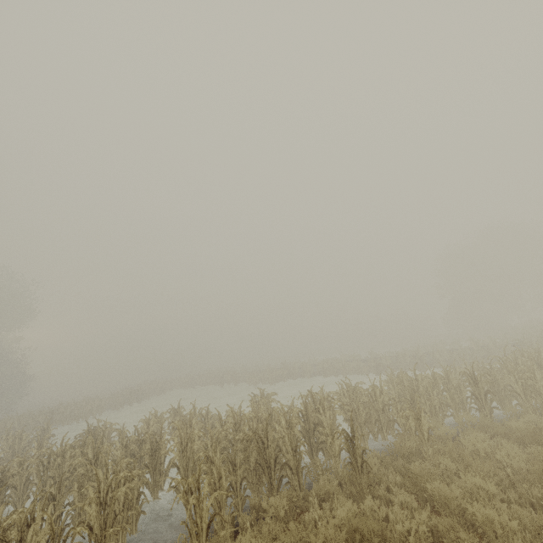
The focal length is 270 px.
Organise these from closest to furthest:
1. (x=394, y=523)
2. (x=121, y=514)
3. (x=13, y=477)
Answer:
(x=394, y=523) → (x=121, y=514) → (x=13, y=477)

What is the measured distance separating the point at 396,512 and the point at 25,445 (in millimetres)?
18024

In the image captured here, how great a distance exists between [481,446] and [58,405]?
33.8 meters

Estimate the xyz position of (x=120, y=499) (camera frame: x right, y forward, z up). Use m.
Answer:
(-3.32, 5.99, -5.03)

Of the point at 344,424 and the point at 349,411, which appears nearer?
the point at 349,411

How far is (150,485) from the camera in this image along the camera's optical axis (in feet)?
25.1

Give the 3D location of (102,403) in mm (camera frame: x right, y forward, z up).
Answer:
(-16969, 27219, -13227)

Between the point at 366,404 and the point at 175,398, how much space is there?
93.1ft

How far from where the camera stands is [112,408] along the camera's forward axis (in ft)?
96.1

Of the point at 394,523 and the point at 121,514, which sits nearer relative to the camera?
the point at 394,523

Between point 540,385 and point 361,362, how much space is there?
64.6 ft

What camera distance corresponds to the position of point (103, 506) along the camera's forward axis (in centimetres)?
516

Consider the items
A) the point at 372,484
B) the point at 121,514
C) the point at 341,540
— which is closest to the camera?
the point at 341,540

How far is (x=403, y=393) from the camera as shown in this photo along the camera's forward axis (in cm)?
1052

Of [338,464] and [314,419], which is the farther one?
[314,419]

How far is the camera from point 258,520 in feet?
19.2

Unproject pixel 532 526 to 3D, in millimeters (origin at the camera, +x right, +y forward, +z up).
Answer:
(4076, 4242, -3984)

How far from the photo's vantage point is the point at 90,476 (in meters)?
7.21
